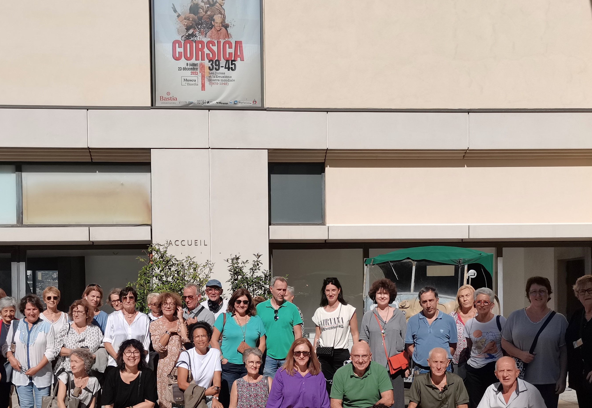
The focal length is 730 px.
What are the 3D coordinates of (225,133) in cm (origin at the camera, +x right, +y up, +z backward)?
(-134, 135, -1410)

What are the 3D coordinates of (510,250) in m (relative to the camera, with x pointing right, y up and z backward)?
(4.37, -0.95, -14.85)

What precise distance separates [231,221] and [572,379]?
26.7ft

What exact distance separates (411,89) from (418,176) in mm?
1704

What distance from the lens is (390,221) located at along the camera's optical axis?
14528mm

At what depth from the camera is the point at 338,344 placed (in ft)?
28.3

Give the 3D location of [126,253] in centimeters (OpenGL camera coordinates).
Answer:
(-334, -99, -1447)

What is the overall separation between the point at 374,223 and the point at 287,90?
3.11 meters

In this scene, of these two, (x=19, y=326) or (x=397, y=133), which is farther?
(x=397, y=133)

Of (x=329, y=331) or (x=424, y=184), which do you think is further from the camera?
(x=424, y=184)

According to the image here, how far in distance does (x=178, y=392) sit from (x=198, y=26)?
8654 millimetres

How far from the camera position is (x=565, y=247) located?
1500cm

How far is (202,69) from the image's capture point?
1450cm

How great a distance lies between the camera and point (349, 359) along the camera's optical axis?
8.43 metres

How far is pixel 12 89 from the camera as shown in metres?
13.8

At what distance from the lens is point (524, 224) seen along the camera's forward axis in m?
14.6

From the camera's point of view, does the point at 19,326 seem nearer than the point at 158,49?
Yes

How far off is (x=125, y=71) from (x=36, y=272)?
431 centimetres

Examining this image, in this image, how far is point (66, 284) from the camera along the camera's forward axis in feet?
47.4

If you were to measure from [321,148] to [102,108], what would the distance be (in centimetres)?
423

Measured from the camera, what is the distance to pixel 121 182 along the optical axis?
47.1ft
